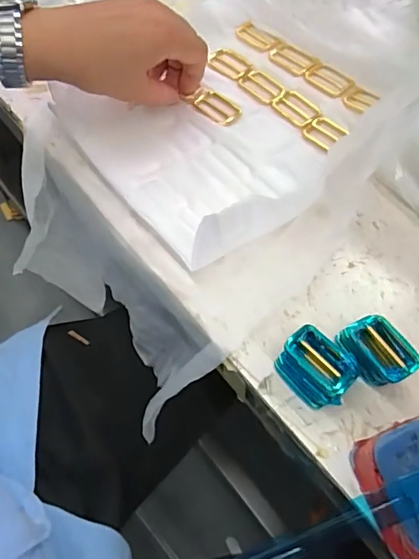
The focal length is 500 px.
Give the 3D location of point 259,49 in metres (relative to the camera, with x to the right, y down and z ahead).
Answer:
(0.051, -0.239, 0.521)

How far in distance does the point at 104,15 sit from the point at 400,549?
41.5 cm

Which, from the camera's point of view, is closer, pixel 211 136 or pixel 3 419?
pixel 3 419

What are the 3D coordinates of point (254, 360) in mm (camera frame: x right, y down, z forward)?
(32, 58, 359)

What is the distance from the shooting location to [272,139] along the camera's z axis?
456 mm

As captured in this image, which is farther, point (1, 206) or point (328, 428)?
point (1, 206)

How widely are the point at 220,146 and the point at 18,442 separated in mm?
307

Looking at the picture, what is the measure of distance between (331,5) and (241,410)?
591 millimetres

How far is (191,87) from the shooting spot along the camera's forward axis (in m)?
0.474

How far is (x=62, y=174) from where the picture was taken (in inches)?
17.87

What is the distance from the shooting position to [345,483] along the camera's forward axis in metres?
0.320

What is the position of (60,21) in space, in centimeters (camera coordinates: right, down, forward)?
(-11.6, -20.0, 37.5)

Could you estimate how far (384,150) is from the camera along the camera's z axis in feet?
1.318

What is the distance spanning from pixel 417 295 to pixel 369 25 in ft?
1.105

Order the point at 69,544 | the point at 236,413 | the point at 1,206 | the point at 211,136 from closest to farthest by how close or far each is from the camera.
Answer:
the point at 69,544, the point at 211,136, the point at 236,413, the point at 1,206

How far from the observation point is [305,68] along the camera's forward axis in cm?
50.6

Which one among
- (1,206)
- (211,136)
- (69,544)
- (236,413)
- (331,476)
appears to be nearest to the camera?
(331,476)

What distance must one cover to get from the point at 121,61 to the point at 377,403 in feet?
1.052

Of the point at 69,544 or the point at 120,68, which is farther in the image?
the point at 120,68

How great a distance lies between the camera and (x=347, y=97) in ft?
1.599

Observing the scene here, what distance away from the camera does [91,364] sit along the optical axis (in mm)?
479

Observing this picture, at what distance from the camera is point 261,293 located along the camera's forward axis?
37.9 centimetres

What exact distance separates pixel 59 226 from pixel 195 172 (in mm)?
175
